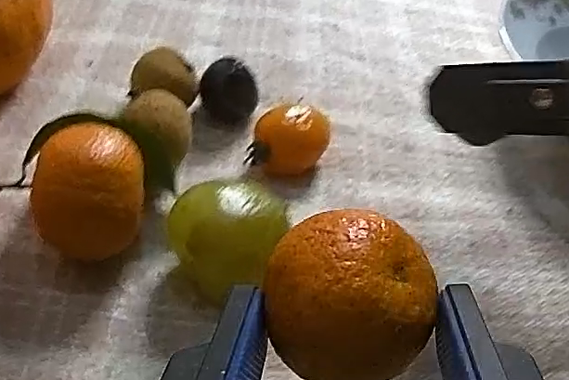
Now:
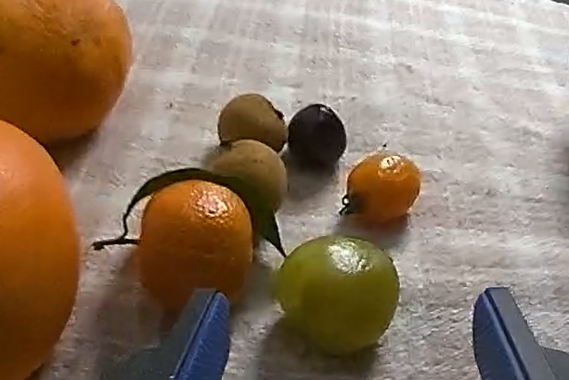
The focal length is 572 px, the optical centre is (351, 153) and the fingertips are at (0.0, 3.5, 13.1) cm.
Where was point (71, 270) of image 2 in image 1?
out of view
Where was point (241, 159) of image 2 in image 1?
[143, 106]
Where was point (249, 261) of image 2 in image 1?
[139, 205]
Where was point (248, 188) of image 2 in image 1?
[145, 133]
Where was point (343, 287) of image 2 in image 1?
[228, 230]
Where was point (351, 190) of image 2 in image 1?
[256, 139]
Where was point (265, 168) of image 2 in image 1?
[167, 115]
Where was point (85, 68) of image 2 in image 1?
[1, 24]
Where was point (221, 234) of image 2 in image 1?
[108, 175]
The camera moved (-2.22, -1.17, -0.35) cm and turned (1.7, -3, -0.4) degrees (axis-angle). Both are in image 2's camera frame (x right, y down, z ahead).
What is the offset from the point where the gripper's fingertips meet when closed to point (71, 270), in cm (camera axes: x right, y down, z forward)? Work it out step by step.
In image 1: out of view, so can't triangulate
Depth: about 13.3 cm
Right of the camera: about -7.2 cm
Down from the camera: about 3.0 cm
From the fingertips = (right, down, depth) - fingertips = (-7.2, 3.0, 13.3) - (0.0, 3.5, 13.1) = (-7.2, -0.5, 0.2) cm
Between the fingers? no
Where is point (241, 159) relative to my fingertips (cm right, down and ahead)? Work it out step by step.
In image 1: (143, 106)
Lens distortion: too large to triangulate
Depth: about 18.5 cm
Right of the camera = (x - centre x) * depth / focal length = (241 - 351) * 18.5 / 572 = -3.6 cm
Down from the camera = (y - centre y) * depth / focal length = (159 - 153) * 18.5 / 572 = 0.2 cm
From the fingertips = (right, down, depth) - fingertips = (-3.6, 0.2, 18.5) - (0.0, 3.5, 13.1) = (-3.6, -3.3, 5.4) cm
Between the fingers? no
